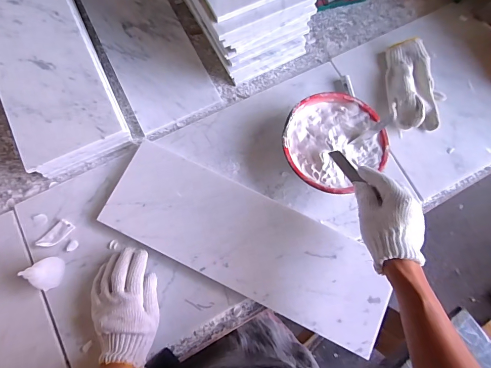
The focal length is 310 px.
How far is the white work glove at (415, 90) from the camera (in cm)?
56.3
